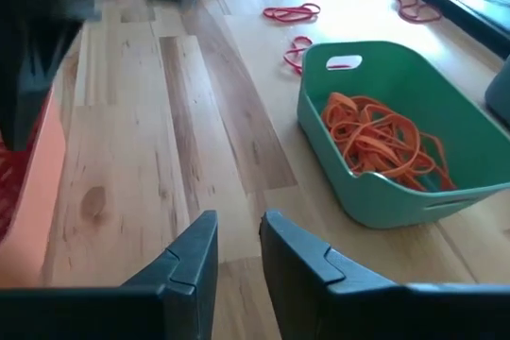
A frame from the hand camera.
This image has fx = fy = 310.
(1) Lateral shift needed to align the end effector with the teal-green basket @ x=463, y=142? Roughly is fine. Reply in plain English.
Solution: Looks like 169 mm right.
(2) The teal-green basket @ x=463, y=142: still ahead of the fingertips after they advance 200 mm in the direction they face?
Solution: Nope.
